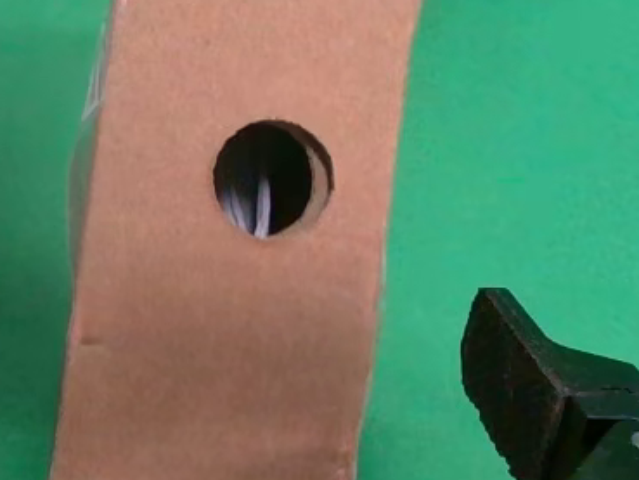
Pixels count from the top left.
1. Is pixel (627,149) nearer to the camera than pixel (51,25), or the other way round?
pixel (51,25)
2. Range to pixel (466,467)? No need to be exact. Spell it out.
four hundred fifteen millimetres
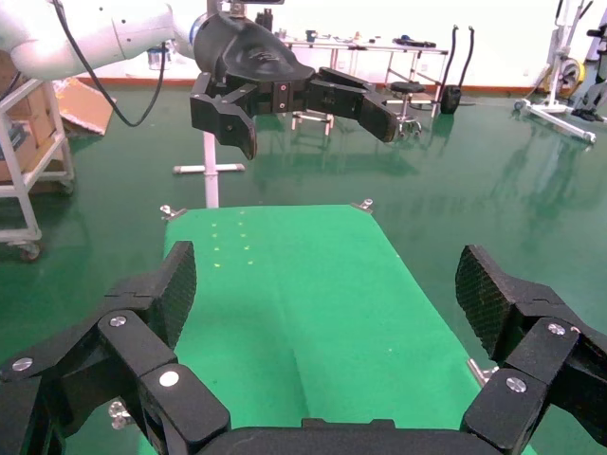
3. Is pixel (223,303) nearer to the camera than pixel (408,412), or the other way round?
pixel (408,412)
4. Range to pixel (312,234)? No need to be exact. Spell it out.
one thousand two hundred two millimetres
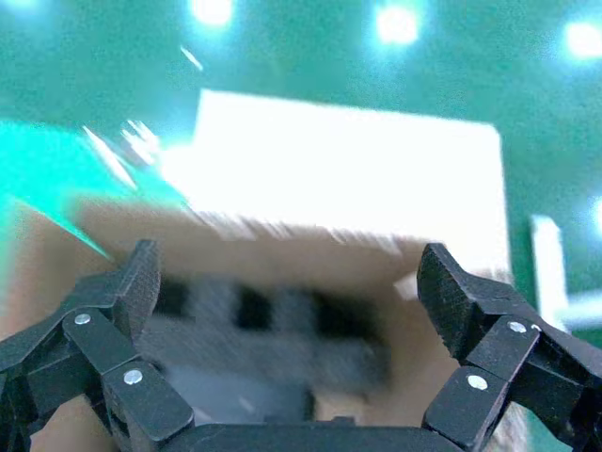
5. Is pixel (232,69) nearer to the camera than pixel (532,397), or the other way round?
pixel (532,397)
6. Range to pixel (284,38)? No need to be exact. Spell it out.
five hundred thirty-eight millimetres
